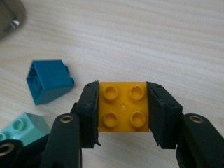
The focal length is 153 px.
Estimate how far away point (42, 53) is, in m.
0.175
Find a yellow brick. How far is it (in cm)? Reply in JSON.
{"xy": [122, 106], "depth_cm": 9.6}
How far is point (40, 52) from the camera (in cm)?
17.5
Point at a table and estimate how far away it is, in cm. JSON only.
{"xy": [187, 42], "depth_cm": 16.6}
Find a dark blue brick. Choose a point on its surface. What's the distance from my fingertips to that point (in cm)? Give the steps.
Where the fingertips would meet: pixel (120, 92), depth ≈ 11.2 cm
Dark blue brick: pixel (48, 81), depth ≈ 13.3 cm
Forward = object depth − fingertip depth = 13.3 − 11.2 = 2.1 cm
Right of the fingertips ≈ -6.2 cm
Down from the fingertips ≈ -0.9 cm
Straight-line distance = √(forward² + right² + down²) = √(2.1² + (-6.2)² + (-0.9)²) = 6.6 cm
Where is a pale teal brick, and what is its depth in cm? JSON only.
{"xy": [22, 127], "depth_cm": 11.7}
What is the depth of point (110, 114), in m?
0.095
